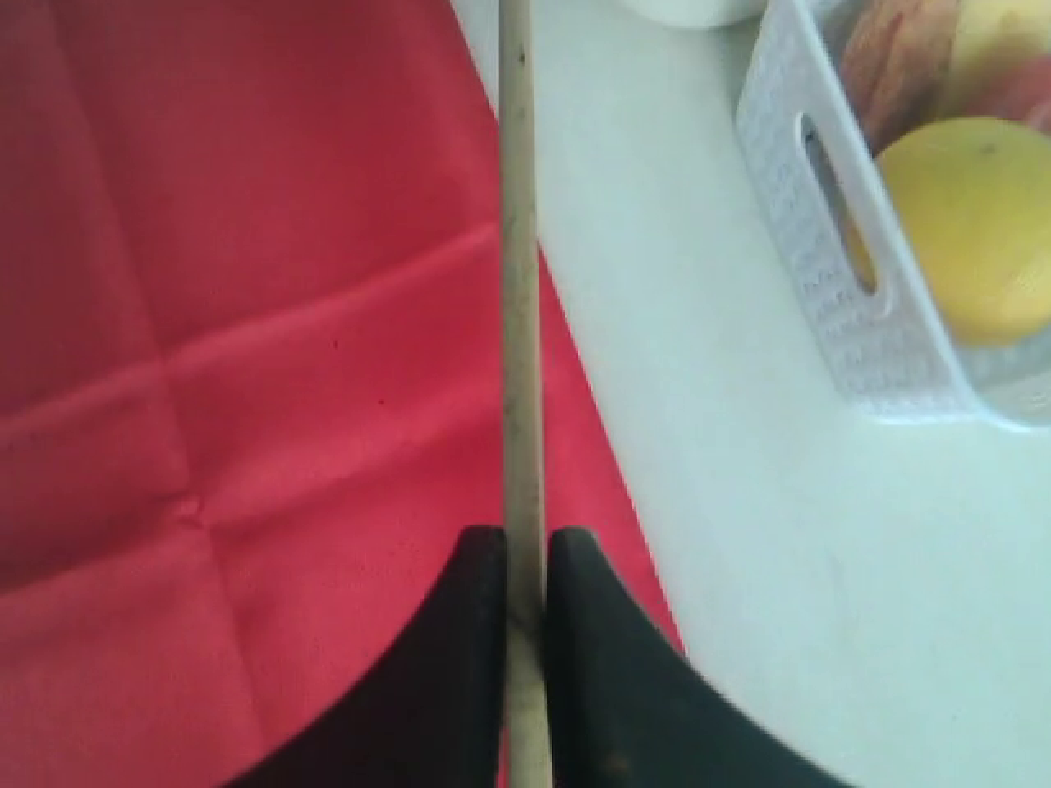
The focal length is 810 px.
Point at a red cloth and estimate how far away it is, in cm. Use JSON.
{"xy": [250, 337], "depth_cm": 28.4}
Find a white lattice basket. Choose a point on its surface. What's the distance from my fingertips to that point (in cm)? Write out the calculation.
Where the fingertips would meet: at (533, 591), depth ≈ 12.0 cm
White lattice basket: at (892, 353), depth ≈ 22.8 cm
Ahead = object depth - fingertip depth = 22.8 - 12.0 = 10.8 cm
Right of the fingertips ≈ 10.2 cm
Down from the fingertips ≈ -3.6 cm
Total distance = √(ahead² + right² + down²) = √(10.8² + 10.2² + (-3.6)²) = 15.3 cm
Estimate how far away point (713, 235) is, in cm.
29.3
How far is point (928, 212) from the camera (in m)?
0.21
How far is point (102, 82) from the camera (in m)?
0.30
